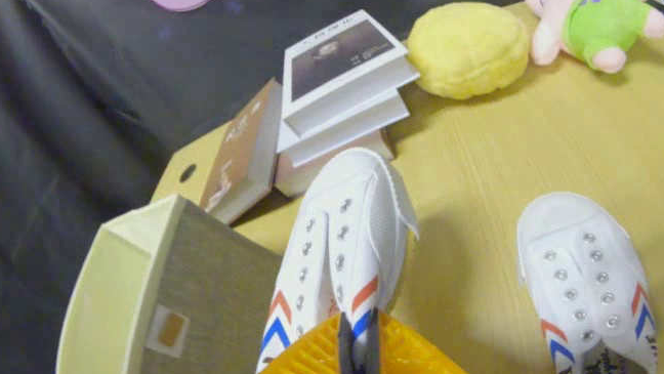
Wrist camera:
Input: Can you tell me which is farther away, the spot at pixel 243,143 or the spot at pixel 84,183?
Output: the spot at pixel 84,183
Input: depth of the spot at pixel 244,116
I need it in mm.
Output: approximately 610 millimetres
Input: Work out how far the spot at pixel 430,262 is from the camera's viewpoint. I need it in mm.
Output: approximately 293 millimetres
